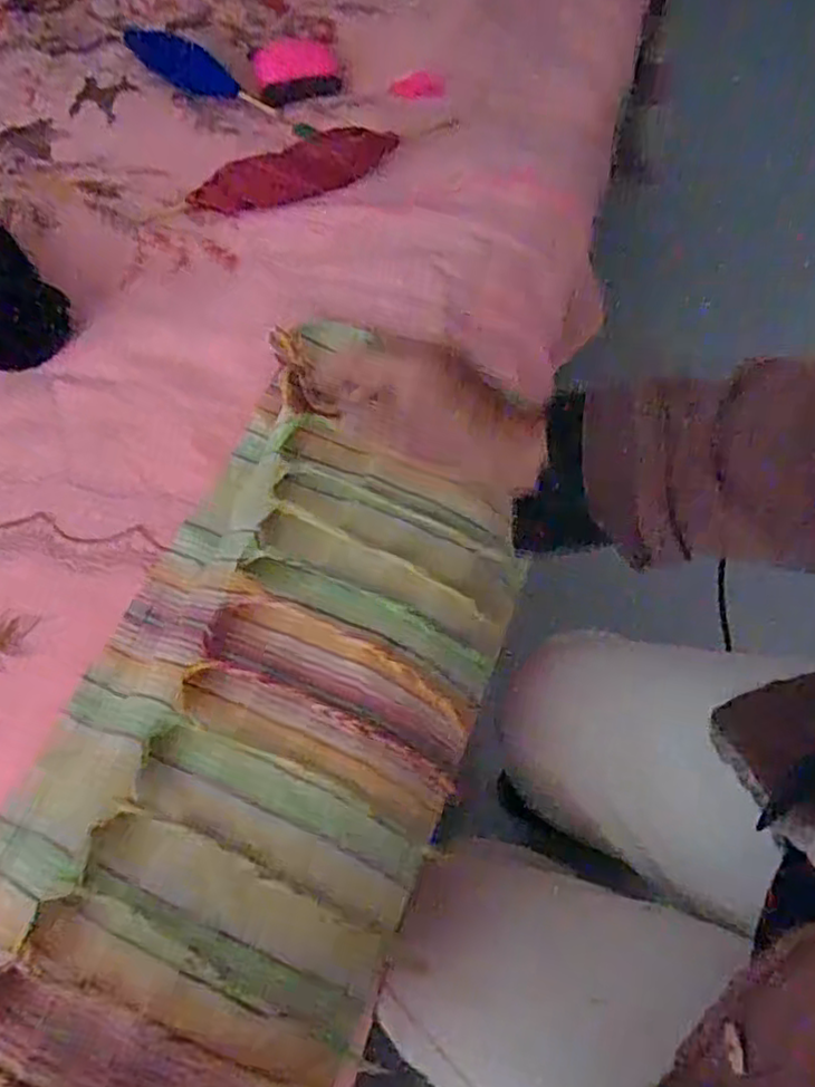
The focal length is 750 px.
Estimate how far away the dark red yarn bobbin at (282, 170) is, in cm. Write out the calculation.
Edges: (190, 207), (399, 137)
Physical span ≈ 18.7 cm
Span in pixels = √((399 - 190)² + (207 - 137)²) = 220 px
Depth = focal length · physical span / span in pixels = 750 · 18.7 / 220 = 63.8 cm
